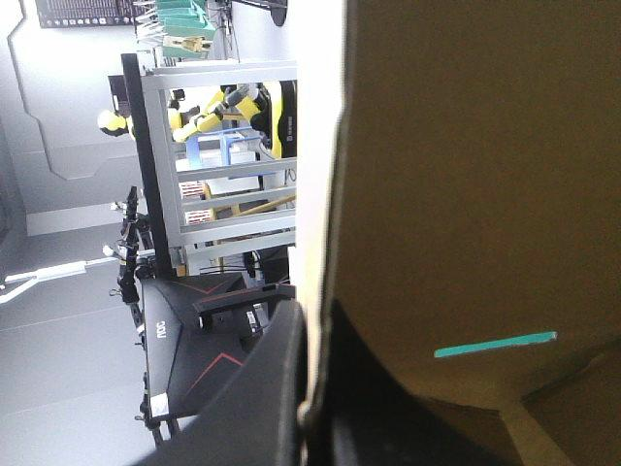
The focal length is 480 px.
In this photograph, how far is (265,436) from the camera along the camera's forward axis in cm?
6.4

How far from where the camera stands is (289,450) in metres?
0.062

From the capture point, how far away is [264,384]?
0.260ft

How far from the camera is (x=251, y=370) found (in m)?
0.084

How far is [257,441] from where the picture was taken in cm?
6.3

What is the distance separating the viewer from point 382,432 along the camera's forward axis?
0.065m

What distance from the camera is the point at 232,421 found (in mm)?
69

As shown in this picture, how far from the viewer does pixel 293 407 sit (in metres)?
0.075

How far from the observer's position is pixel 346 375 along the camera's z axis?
82 millimetres
